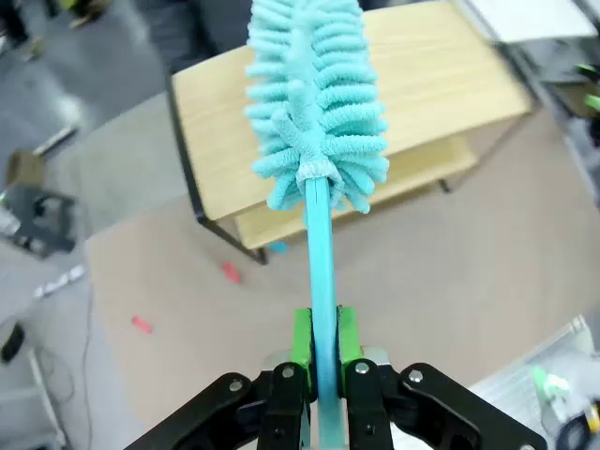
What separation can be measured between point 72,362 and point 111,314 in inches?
51.51

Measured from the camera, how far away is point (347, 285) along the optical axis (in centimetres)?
64.0

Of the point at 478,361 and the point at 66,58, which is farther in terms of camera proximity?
the point at 66,58

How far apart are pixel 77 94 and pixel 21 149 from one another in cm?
55.9

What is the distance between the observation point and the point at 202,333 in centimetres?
63.6

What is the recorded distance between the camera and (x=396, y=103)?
0.339 m

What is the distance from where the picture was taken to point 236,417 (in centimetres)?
9.3

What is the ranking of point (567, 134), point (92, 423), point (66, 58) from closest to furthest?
point (92, 423) < point (567, 134) < point (66, 58)

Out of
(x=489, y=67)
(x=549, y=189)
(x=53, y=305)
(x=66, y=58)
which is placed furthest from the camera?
(x=66, y=58)

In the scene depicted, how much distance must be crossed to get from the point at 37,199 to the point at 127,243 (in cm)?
139.0

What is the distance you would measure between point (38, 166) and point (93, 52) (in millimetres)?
945

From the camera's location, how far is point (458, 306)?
616 millimetres

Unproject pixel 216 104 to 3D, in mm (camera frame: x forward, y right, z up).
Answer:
(355, -97, 141)

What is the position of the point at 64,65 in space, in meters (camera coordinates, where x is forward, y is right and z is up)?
(1.983, -1.890, 1.309)

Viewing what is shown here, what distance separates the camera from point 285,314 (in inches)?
25.00

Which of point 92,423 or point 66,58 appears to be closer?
point 92,423

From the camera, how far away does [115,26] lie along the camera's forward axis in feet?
6.579

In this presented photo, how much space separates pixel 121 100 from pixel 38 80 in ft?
3.705

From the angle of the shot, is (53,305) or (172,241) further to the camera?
(53,305)

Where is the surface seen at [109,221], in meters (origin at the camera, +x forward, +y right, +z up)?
(1.684, -1.079, 0.050)

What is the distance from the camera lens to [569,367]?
610 millimetres

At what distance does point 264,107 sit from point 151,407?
703 millimetres

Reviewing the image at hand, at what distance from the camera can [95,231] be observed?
5.498ft
